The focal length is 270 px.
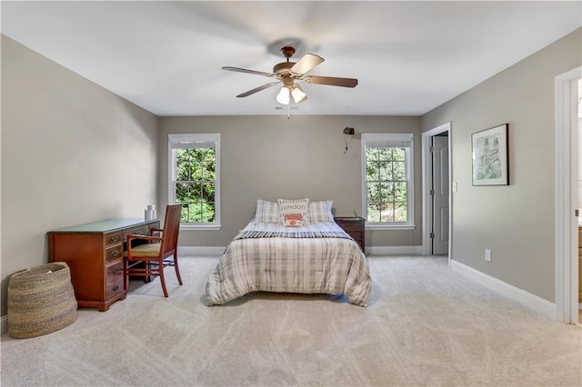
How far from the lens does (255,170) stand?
4.72 m

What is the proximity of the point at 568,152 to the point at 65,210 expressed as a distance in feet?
15.3

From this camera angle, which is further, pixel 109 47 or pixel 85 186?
pixel 85 186

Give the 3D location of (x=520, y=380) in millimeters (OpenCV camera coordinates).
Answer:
(1372, 1116, 1615)

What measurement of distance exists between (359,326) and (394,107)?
3.36m

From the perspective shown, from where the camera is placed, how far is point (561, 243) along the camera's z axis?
2309mm

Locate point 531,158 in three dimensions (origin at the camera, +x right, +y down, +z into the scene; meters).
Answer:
(2.30, -0.33, 2.58)

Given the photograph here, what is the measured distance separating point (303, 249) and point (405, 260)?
7.82 ft

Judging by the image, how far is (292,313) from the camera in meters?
2.50

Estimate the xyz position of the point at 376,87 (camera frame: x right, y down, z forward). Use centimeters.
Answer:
(107, -132, 338)

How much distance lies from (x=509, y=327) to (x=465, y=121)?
2.49 meters

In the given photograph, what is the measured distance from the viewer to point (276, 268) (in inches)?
109

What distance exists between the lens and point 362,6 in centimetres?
186

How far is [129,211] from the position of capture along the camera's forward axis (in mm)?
3895

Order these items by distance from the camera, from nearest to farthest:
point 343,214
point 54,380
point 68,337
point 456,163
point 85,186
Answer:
point 54,380 < point 68,337 < point 85,186 < point 456,163 < point 343,214

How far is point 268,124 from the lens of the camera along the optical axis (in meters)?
4.70

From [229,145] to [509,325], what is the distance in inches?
167

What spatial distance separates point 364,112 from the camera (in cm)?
453

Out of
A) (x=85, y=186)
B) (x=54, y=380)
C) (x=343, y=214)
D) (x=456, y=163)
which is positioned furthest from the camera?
(x=343, y=214)

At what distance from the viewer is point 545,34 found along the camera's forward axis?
7.29ft

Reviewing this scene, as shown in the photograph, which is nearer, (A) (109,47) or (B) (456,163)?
(A) (109,47)

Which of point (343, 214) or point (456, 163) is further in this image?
point (343, 214)

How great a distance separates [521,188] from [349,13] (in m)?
2.37
